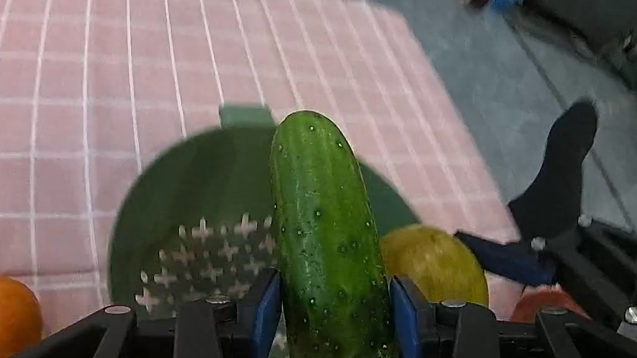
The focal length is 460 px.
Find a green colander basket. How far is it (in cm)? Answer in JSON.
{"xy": [190, 192], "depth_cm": 25.4}
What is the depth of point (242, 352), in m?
0.095
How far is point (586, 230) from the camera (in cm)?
18.8
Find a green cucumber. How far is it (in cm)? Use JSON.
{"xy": [329, 254], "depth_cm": 14.3}
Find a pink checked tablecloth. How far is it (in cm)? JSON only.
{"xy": [28, 67], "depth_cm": 27.7}
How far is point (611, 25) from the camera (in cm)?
273.3
